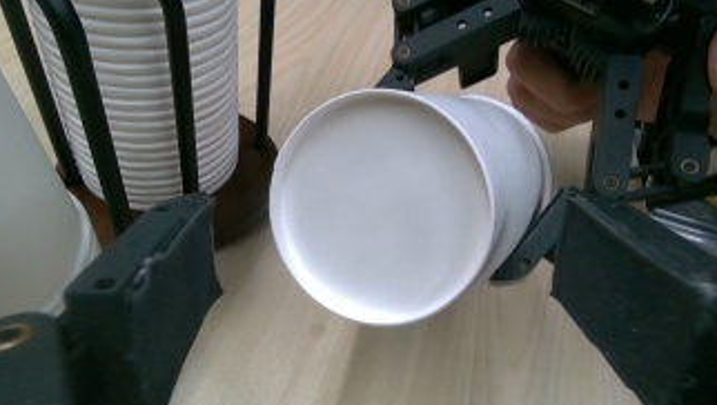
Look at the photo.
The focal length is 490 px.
Q: the spot at pixel column 355, row 174 or the spot at pixel column 177, row 94 nearer to camera
A: The spot at pixel column 355, row 174
Q: Find which of the spot at pixel column 693, row 143 and the spot at pixel column 715, row 283 lies farther from the camera.
A: The spot at pixel column 693, row 143
Q: Find the depth of the spot at pixel column 312, row 341. (Unit: inches)
A: 7.7 inches
Q: Estimate how far from the lens the spot at pixel column 25, row 165 is. (Unit: inches)
A: 4.5 inches
Q: How far from the camera would you say the spot at pixel column 404, row 299 is? (Unit: inches)
A: 4.4 inches
